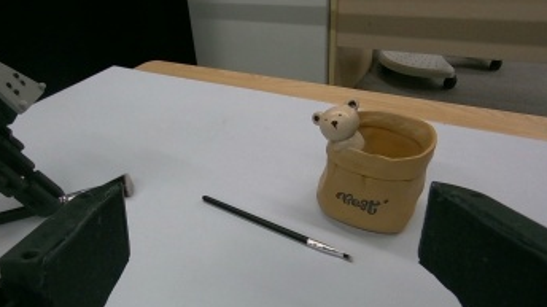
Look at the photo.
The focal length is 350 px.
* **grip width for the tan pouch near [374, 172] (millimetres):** 74
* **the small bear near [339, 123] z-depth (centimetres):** 24
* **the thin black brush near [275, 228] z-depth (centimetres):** 30
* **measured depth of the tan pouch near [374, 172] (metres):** 0.24
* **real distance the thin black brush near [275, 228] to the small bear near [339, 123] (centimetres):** 11
